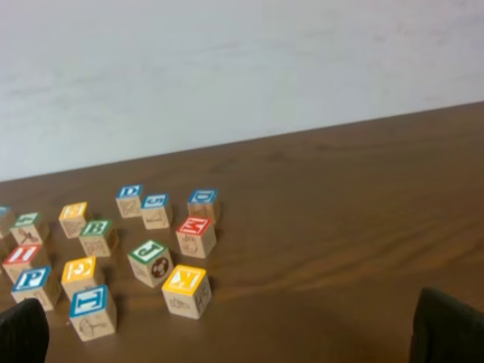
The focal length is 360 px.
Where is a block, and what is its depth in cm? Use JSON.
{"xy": [187, 287], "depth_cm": 30.1}
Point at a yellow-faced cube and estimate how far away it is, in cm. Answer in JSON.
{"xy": [83, 276], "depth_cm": 33.2}
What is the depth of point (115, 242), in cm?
41.2
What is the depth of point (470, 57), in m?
0.575
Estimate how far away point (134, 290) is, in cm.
34.9
